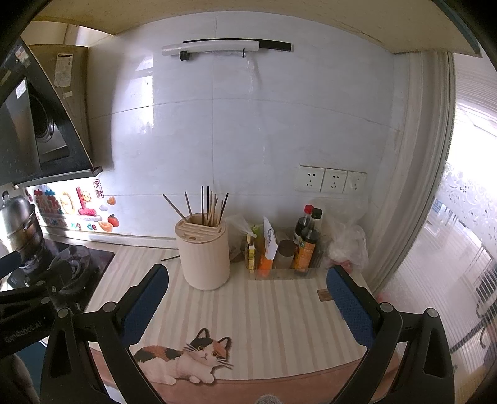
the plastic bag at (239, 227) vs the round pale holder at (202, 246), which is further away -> plastic bag
